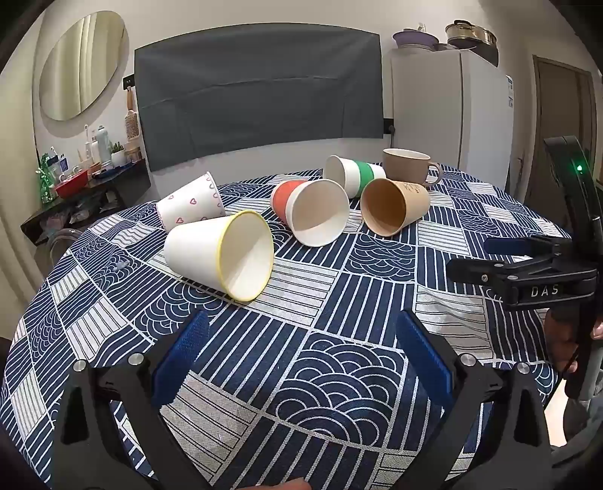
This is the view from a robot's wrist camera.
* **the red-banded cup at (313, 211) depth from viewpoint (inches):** 10.1
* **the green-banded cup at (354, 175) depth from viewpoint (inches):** 13.1
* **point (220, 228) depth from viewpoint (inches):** 6.3
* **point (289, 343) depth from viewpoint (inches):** 6.2
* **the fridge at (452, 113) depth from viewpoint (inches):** 26.5
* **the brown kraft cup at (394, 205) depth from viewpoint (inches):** 11.5
